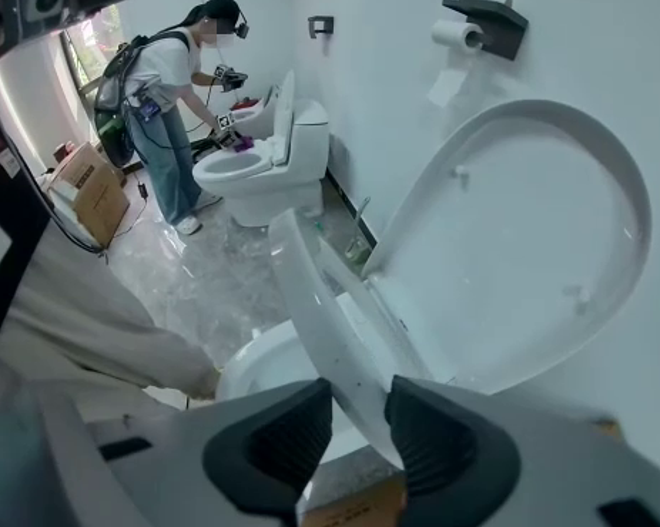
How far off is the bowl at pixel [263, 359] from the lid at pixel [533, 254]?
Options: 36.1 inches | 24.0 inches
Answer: 24.0 inches
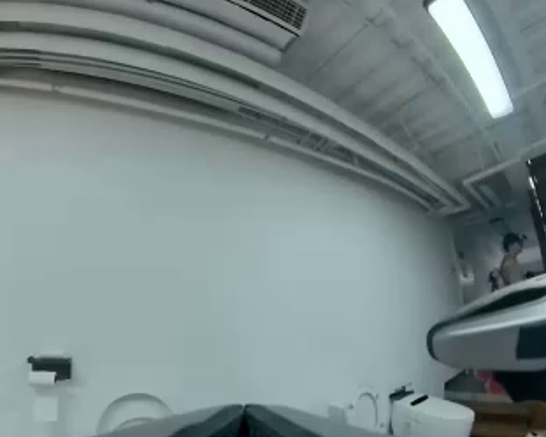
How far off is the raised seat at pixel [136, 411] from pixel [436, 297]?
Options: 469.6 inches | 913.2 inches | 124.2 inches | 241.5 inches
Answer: 124.2 inches
